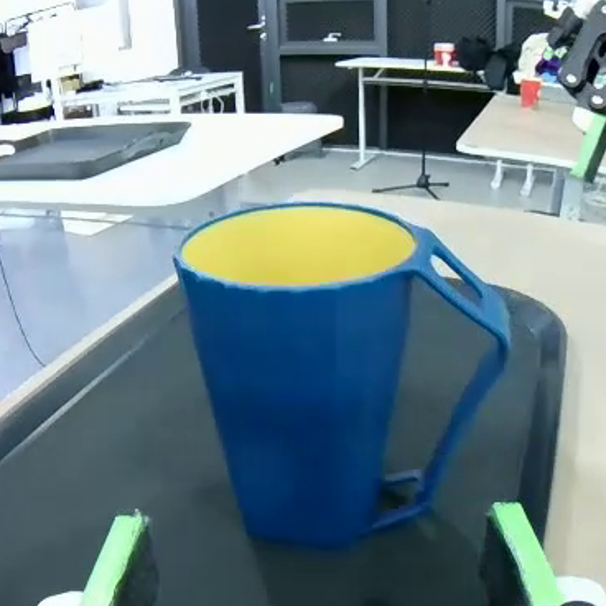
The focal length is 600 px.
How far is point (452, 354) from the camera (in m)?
0.345
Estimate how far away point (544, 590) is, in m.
0.101
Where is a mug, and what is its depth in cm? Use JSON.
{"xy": [315, 369], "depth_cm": 17.6}
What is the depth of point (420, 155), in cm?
417.5
